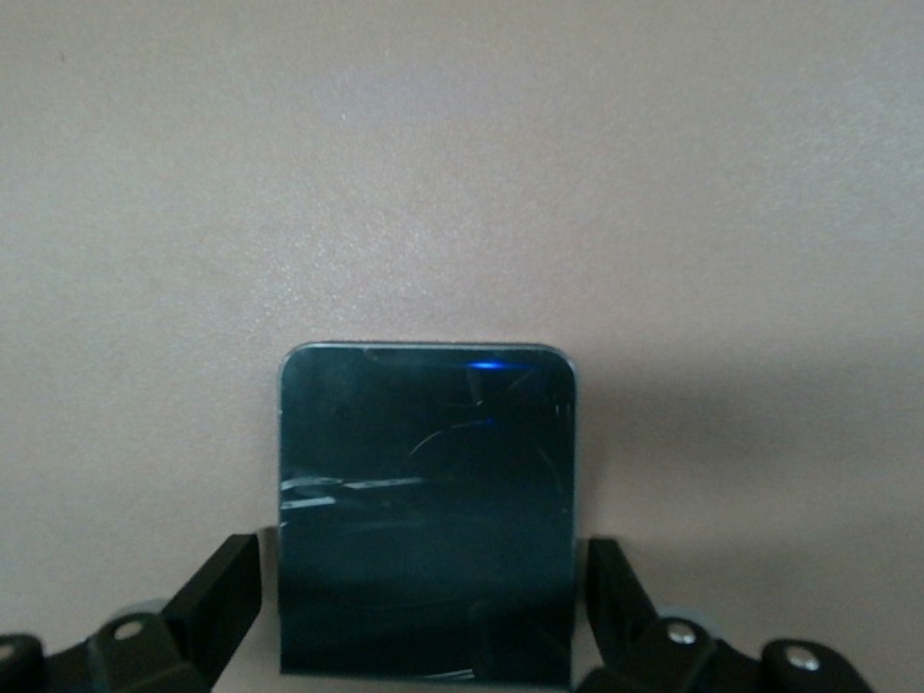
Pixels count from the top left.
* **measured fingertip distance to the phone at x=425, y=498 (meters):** 0.038
